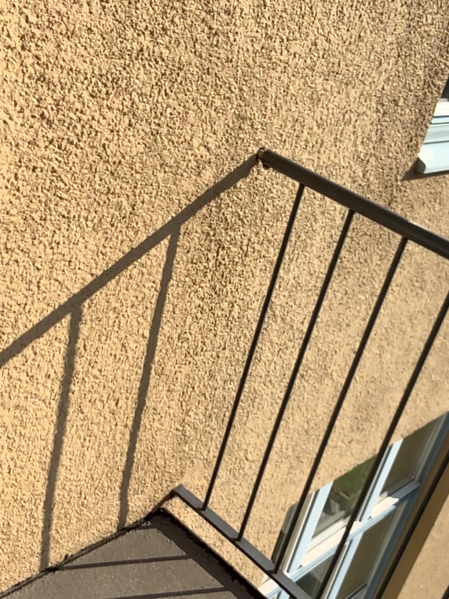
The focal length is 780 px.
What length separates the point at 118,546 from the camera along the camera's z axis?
1.96 meters

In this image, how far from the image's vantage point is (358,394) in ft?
9.46

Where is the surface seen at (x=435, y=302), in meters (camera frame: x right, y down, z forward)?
(0.72, 0.01, 2.68)

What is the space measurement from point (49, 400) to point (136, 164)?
0.52 m

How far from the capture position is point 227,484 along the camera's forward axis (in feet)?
7.67

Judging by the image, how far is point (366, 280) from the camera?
2.34m

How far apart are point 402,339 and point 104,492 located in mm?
1259

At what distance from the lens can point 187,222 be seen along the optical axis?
5.36 ft

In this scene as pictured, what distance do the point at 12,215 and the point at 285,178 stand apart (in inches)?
29.1

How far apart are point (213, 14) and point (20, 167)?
0.45m

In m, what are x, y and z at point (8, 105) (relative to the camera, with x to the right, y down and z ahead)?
(-0.33, -0.29, 1.20)

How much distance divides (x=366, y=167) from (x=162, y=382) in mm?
782

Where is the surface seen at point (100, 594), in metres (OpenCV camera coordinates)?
(-0.30, 0.70, 1.83)

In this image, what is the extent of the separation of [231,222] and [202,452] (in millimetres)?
717

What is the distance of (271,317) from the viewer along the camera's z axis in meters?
2.07

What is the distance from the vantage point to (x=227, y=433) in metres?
2.20

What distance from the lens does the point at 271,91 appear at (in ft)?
5.35

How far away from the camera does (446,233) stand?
245 centimetres
